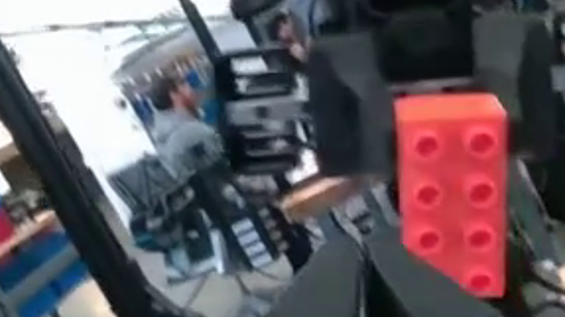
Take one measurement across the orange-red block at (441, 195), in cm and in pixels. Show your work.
True span: about 3.2 cm
Edges: (400, 195), (504, 195)
Span in pixels = 504 - 400 = 104 px
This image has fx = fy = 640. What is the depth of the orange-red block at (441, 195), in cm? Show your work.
Distance from the camera = focal length * true span / span in pixels = 640 * 3.2 / 104 = 19.7 cm
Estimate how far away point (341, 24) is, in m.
0.28
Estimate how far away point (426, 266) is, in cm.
8.9
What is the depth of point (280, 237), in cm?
207.8
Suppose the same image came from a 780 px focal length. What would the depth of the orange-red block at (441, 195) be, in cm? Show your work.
Distance from the camera = focal length * true span / span in pixels = 780 * 3.2 / 104 = 24.0 cm
